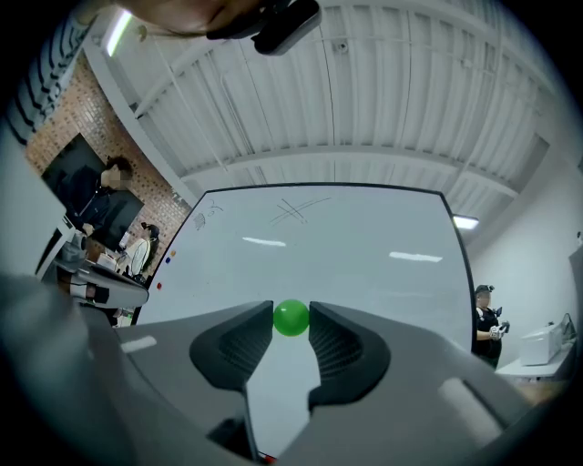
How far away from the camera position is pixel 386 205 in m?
0.399

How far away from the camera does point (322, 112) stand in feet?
4.509

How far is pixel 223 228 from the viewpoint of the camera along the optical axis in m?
0.537

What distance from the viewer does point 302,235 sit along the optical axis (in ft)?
1.376

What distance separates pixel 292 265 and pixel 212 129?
281.6 centimetres

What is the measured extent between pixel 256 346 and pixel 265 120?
2.347m

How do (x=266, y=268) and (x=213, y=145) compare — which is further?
(x=213, y=145)

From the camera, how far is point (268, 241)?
438 mm

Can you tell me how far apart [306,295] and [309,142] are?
2.108 meters

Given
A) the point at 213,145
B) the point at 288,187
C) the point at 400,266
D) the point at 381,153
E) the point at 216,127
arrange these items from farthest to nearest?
the point at 213,145
the point at 216,127
the point at 381,153
the point at 288,187
the point at 400,266

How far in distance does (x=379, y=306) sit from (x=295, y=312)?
0.263 meters

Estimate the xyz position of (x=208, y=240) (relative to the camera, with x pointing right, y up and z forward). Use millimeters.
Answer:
(-349, -40, 522)

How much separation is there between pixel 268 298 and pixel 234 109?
8.146ft

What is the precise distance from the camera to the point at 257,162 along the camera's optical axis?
7.145 ft

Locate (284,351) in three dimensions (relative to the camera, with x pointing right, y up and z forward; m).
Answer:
(-0.016, -0.263, 0.243)

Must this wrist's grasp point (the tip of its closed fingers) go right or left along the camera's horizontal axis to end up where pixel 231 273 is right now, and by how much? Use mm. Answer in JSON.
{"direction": "left", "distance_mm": 181}

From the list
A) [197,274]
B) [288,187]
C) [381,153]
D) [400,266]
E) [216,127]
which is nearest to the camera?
[400,266]

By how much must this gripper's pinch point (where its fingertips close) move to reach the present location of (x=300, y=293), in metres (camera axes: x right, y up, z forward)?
(0.027, -0.099, 0.212)

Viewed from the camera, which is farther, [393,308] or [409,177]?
[409,177]

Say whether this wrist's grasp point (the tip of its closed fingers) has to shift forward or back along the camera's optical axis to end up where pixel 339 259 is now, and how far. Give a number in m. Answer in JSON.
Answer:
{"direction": "forward", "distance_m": 0.237}

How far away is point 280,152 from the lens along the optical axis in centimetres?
202.3

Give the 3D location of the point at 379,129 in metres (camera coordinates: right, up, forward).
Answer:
(1.002, 1.167, 1.206)

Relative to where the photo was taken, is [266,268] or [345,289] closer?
[345,289]

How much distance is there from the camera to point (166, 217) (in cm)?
321.7

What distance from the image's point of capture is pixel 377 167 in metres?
1.644

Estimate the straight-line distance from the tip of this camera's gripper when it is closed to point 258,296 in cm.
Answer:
27.2

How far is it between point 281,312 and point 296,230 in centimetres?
33.9
